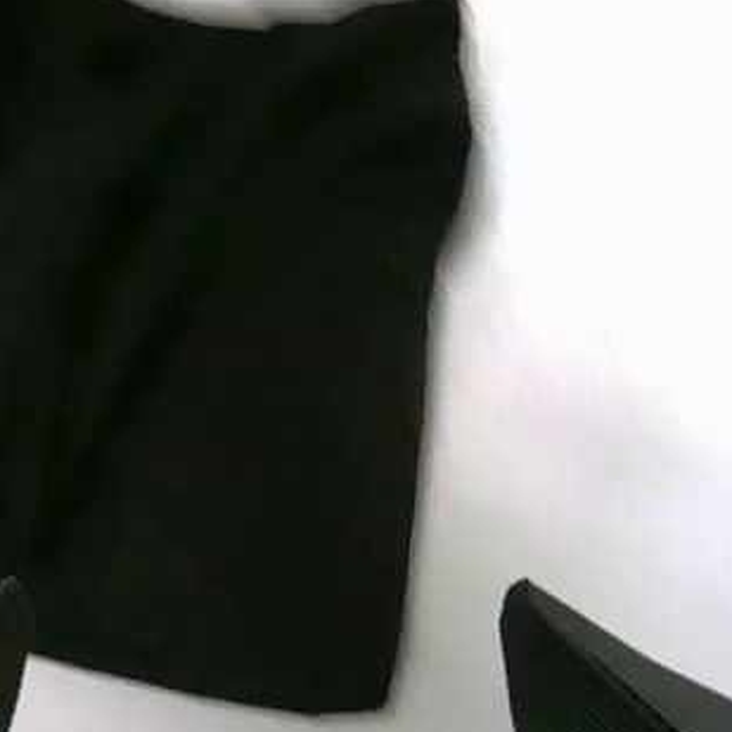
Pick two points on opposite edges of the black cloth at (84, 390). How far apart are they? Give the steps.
Real size ≈ 26.2 cm
Edges: (47, 653), (140, 8)
Apparent size = √((140 − 47)² + (653 − 8)²) = 652 px
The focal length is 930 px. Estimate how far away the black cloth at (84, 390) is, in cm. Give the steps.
Depth = focal length × real size / apparent size = 930 × 26.2 / 652 = 37.4 cm
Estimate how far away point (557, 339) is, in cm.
32.6
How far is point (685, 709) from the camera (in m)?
0.093
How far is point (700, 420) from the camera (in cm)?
31.3
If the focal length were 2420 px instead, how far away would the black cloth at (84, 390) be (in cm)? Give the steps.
Depth = focal length × real size / apparent size = 2420 × 26.2 / 652 = 97.2 cm
